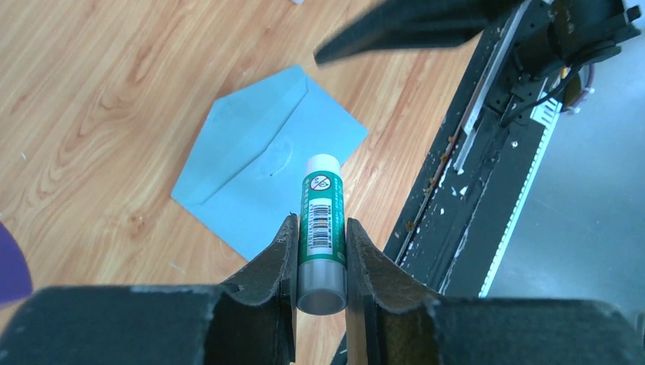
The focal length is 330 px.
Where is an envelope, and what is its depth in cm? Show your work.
Position in the image: (278, 123)
Opposite edges: (199, 220), (320, 87)
Span in the image = sqrt((320 - 199)**2 + (220 - 87)**2) = 180 px
True span ~ 21.9 cm
Distance = focal length * true span / span in the image = 330 * 21.9 / 180 = 40.1 cm
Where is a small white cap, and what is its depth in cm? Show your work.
Position in the image: (323, 163)
Opposite edges: (307, 164), (339, 165)
Span in the image = sqrt((339 - 307)**2 + (165 - 164)**2) = 32 px
True span ~ 1.6 cm
Distance = focal length * true span / span in the image = 330 * 1.6 / 32 = 16.5 cm
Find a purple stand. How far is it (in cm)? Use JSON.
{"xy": [17, 288], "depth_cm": 32.4}
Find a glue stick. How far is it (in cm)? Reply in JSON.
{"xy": [321, 243], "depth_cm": 12.2}
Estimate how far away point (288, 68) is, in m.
0.40
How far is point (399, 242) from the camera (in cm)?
43.1
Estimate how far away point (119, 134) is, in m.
0.37
